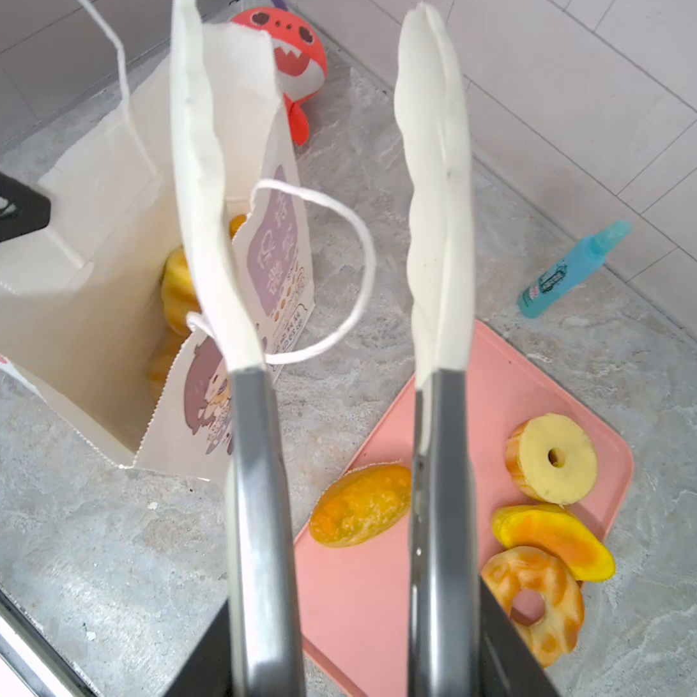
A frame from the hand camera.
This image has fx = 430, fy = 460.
The remaining forward travel before the fingers are even with the blue bottle is 0.37 m.
The side offset from the fingertips to the round orange-yellow bun near (518, 570) works out to 0.16 m right.
Along the camera's viewing axis, the round orange-yellow bun near (518, 570) is 0.42 m out.
Right now, the pink tray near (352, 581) is 0.38 m from the gripper tips.
Compared with the jaws, the blue bottle is off to the right.
